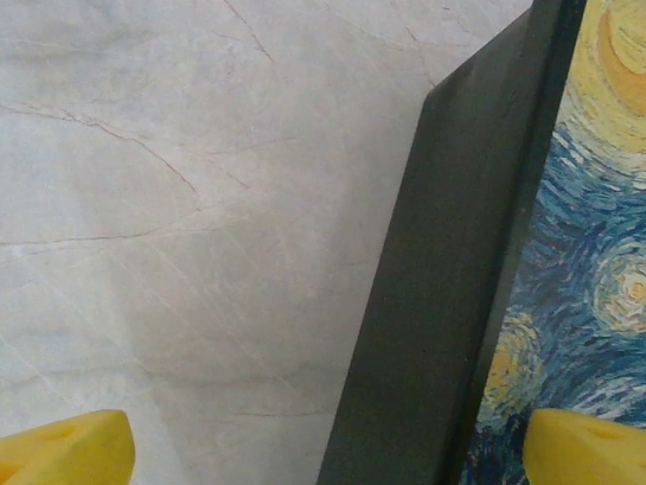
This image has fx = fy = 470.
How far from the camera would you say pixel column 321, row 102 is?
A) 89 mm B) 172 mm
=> B
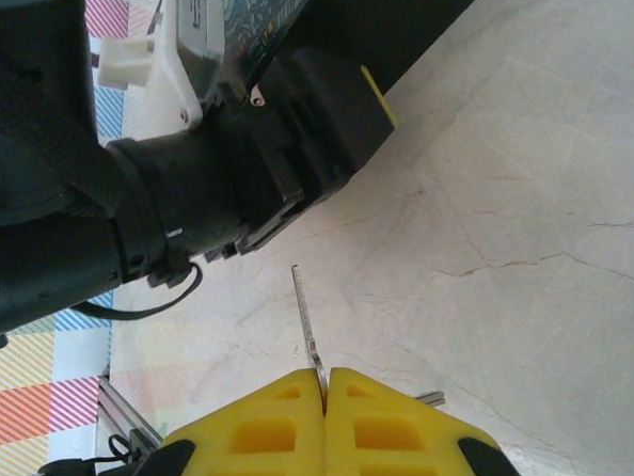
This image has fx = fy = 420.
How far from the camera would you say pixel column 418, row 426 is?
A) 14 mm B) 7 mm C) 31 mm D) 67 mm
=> D
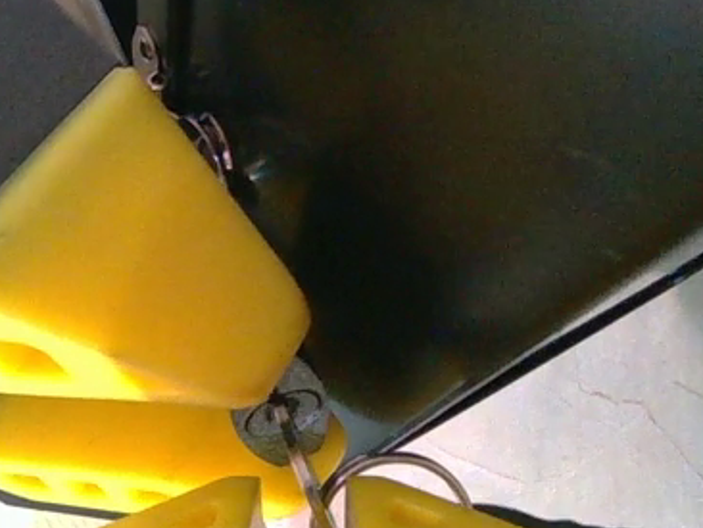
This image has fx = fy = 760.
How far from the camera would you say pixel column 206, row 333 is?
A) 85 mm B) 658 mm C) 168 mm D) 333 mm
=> A
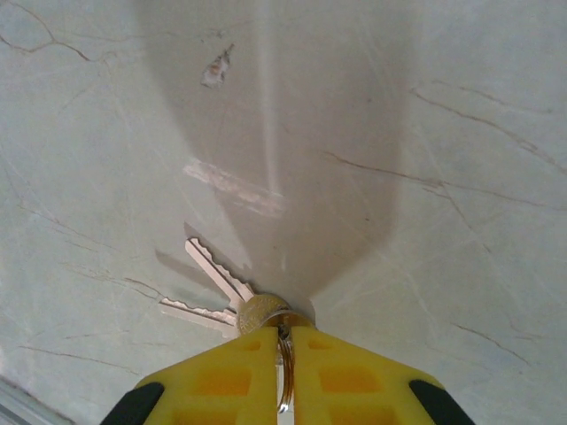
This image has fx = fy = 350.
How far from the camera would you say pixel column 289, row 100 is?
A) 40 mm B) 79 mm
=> B
